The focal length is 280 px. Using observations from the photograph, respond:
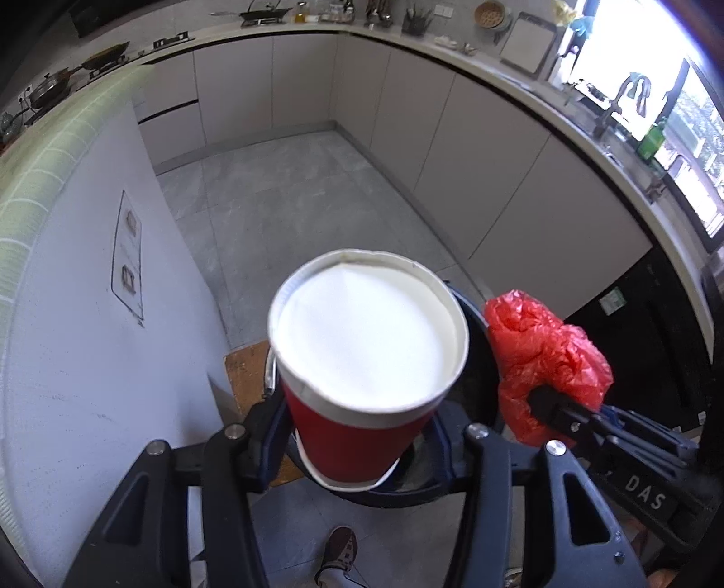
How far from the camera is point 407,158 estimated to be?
3.902ft

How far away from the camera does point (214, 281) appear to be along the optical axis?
3.342ft

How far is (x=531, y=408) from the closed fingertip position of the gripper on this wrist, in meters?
0.113

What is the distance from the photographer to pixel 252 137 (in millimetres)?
1452

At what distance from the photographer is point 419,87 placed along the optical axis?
0.873 meters

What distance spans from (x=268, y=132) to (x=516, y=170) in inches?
58.98

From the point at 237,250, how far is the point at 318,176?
2.087 feet

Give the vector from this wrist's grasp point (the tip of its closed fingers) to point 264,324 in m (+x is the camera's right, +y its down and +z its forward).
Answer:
(-0.322, 0.026, 0.837)

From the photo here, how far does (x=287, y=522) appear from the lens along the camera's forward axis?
2.197 feet

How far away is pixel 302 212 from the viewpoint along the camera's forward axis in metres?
1.244

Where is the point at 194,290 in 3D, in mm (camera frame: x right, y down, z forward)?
(-412, -47, 632)

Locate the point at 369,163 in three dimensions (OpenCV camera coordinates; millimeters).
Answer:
(100, -869, 1502)

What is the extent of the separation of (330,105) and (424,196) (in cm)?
99.5

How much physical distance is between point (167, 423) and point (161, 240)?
374mm

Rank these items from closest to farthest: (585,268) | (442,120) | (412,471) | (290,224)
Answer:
(412,471) → (585,268) → (442,120) → (290,224)

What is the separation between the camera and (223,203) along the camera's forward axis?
122.3 cm

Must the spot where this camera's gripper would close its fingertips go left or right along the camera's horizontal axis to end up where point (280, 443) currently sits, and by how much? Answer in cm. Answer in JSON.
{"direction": "left", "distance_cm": 2.4}

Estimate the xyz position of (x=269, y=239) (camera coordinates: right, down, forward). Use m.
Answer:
(-0.367, -0.300, 1.148)

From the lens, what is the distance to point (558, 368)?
0.123 meters

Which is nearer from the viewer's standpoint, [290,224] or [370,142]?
[290,224]

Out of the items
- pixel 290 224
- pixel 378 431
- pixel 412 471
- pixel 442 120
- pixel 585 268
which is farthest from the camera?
pixel 290 224

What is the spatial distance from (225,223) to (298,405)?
131.0cm

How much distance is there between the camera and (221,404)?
18.99 inches

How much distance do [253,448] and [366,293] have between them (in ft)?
0.186

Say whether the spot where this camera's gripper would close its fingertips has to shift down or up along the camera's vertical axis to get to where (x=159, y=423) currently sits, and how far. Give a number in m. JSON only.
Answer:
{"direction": "down", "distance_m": 0.083}

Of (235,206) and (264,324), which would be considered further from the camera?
(235,206)

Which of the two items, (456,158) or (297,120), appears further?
(297,120)
